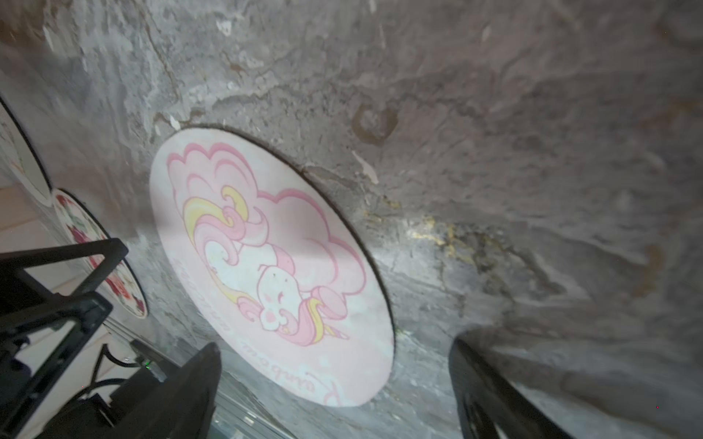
How far left/right must the TCP travel to sit in line with the coaster at <272, 267>?

Left 0.037 m

